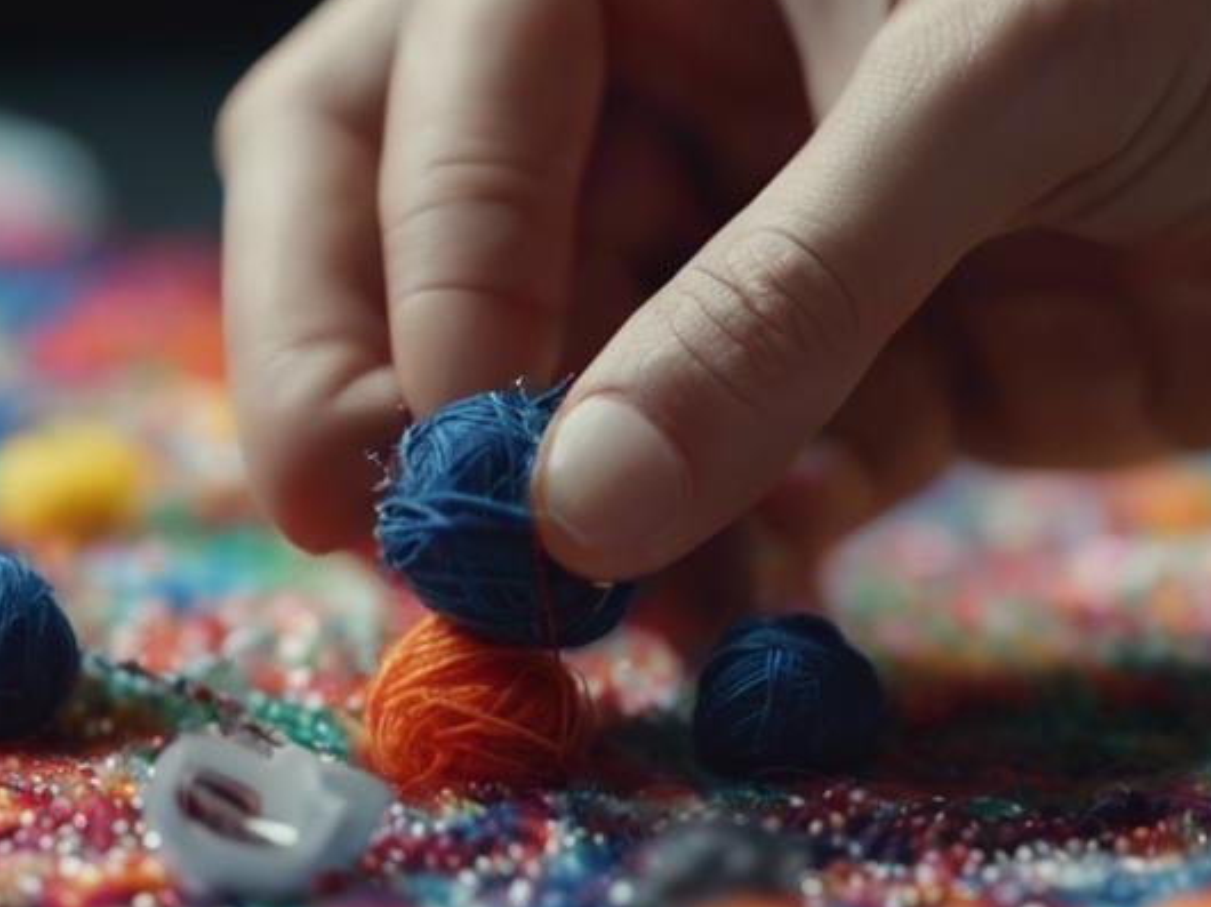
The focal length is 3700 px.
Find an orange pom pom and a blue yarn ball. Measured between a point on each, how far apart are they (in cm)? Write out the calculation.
Orange pom pom: pixel (471, 713), depth ≈ 38.0 cm
Blue yarn ball: pixel (485, 528), depth ≈ 37.3 cm
Difference in the image plane ≈ 1.9 cm
Depth difference = 38.0 - 37.3 = 0.7 cm
Total distance = sqrt(difference in the image plane^2 + depth difference^2) = sqrt(1.9^2 + 0.7^2) = 2.0 cm
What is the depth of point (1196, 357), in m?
0.49
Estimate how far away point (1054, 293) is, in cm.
48.9
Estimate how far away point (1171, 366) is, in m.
0.50
